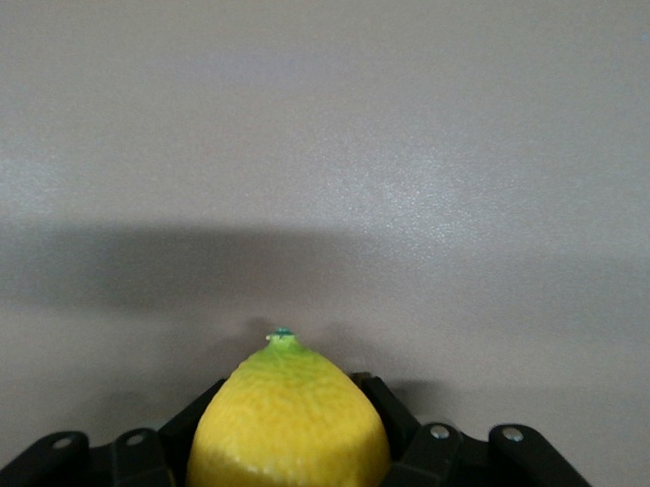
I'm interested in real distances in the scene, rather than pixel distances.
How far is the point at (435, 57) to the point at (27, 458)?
It's about 173 millimetres.
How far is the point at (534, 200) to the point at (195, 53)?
It's about 137 millimetres.
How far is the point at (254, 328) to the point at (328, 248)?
It's about 41 millimetres.
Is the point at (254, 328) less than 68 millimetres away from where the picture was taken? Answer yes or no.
No.
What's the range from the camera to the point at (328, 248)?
146 millimetres, roughly.
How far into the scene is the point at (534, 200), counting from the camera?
Looks like 149 millimetres.
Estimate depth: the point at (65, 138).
It's about 140 millimetres away.
